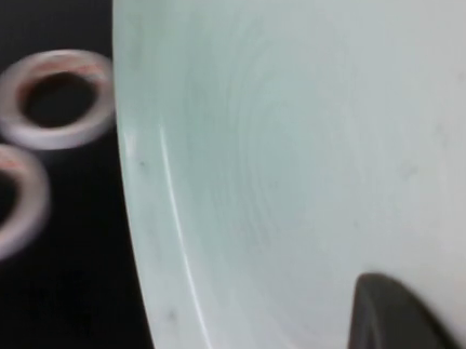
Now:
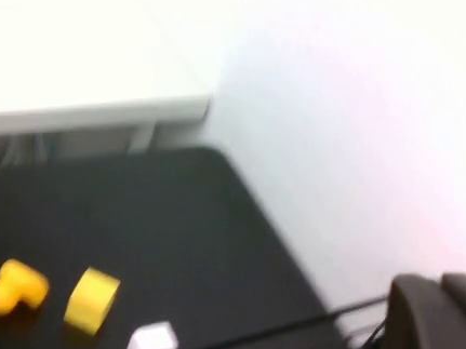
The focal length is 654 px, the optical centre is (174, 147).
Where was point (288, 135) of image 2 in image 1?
out of view
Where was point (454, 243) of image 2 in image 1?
out of view
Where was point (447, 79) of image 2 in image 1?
out of view
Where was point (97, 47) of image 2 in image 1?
out of view
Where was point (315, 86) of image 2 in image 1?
out of view
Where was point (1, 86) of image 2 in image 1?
out of view
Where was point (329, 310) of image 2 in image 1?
out of view
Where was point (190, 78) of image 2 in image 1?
out of view
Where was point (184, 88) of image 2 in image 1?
out of view
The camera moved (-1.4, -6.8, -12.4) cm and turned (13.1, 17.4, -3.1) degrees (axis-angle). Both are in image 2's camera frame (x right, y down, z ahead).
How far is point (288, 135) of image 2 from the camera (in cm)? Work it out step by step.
In image 1: out of view, so can't triangulate
Estimated depth ≈ 80.9 cm
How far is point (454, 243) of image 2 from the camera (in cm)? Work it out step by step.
In image 1: out of view, so can't triangulate
Estimated depth ≈ 61.1 cm
